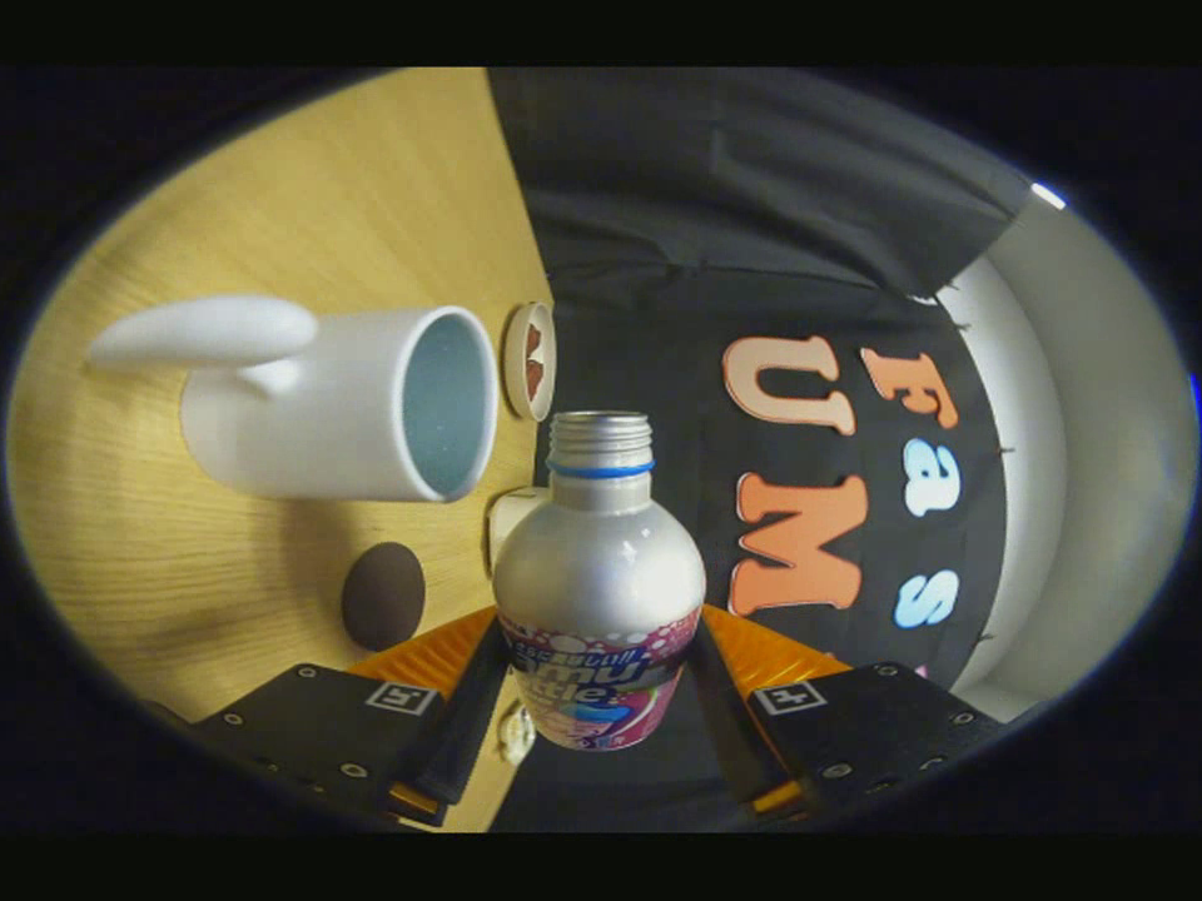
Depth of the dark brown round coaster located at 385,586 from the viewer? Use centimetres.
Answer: Somewhere near 26.0 cm.
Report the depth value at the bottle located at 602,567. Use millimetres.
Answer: It's about 101 mm away.
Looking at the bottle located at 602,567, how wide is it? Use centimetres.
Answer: Roughly 6.0 cm.
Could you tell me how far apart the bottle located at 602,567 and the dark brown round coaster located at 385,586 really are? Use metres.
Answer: About 0.232 m.
